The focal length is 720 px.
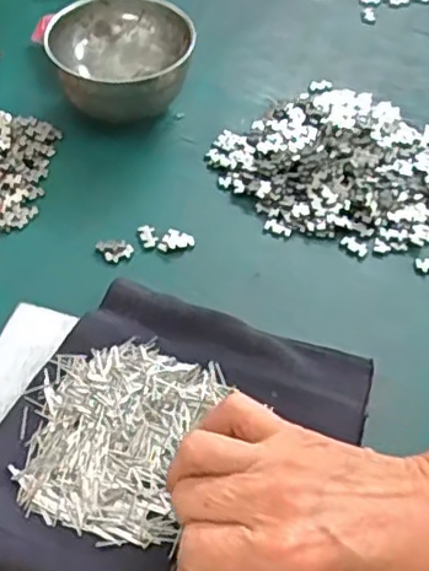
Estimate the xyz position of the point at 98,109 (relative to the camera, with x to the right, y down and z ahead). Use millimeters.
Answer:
(-83, -126, 502)

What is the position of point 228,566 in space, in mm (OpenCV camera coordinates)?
(5, 111, 294)

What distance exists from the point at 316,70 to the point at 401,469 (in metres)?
0.363

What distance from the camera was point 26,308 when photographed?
422mm

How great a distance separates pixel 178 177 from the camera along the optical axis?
0.513 m

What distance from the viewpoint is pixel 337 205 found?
19.26 inches

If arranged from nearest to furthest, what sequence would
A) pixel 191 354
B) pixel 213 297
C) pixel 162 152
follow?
1. pixel 191 354
2. pixel 213 297
3. pixel 162 152

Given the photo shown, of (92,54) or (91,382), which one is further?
(92,54)

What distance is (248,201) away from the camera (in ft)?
1.633

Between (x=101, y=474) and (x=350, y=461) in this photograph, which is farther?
(x=101, y=474)

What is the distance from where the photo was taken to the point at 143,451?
375 millimetres

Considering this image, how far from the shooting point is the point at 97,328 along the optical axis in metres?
0.416

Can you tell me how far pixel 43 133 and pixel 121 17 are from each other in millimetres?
107

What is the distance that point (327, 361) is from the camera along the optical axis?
1.380ft

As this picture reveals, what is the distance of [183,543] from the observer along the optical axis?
1.028 ft

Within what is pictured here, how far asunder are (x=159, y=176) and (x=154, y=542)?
10.22 inches

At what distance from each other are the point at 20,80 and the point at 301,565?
0.433m

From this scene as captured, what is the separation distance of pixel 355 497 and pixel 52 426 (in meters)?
0.160

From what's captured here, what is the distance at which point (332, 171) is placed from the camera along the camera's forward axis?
0.499 m

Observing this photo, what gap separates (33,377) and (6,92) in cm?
26.6

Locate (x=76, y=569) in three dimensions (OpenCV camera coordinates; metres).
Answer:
(-0.064, 0.130, 0.334)

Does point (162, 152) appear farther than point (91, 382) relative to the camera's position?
Yes

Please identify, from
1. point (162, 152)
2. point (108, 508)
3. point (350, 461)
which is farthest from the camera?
point (162, 152)
